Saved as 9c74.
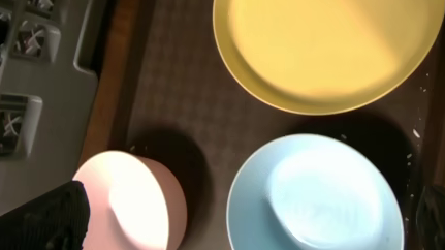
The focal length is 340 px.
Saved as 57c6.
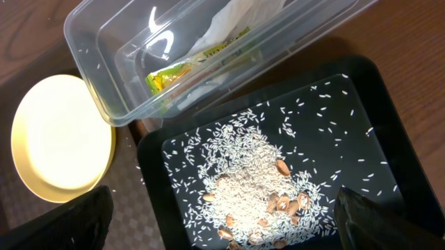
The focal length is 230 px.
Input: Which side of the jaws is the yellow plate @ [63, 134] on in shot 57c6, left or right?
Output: left
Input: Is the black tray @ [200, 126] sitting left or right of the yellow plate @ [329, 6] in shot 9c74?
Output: left
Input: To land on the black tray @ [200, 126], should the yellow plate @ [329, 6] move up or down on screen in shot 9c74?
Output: down
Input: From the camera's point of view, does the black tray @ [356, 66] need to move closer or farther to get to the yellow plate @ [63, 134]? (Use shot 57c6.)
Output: farther
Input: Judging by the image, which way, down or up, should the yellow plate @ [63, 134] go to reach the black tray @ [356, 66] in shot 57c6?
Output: up
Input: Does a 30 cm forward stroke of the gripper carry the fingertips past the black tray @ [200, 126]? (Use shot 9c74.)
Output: yes
